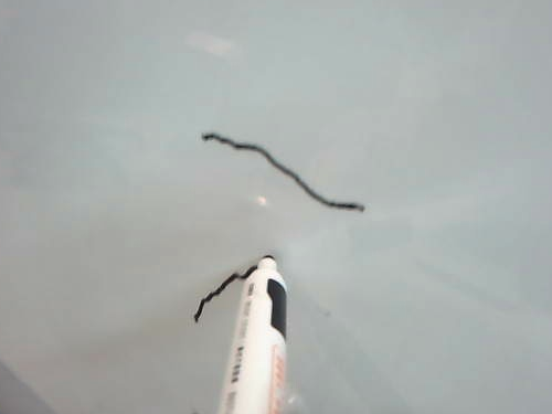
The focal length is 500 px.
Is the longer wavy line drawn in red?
No, it's black.
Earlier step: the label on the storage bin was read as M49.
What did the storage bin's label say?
M49
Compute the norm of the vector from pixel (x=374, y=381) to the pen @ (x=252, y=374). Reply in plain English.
88 mm or so.
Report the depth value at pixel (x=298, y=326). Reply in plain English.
Depth: 195 mm.
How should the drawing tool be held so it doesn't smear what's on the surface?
By the barrel, keeping the tip upright.
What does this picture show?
A white marker with a dark tip is touching a pale, glossy surface that has two wavy black lines on it.
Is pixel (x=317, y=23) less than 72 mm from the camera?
no
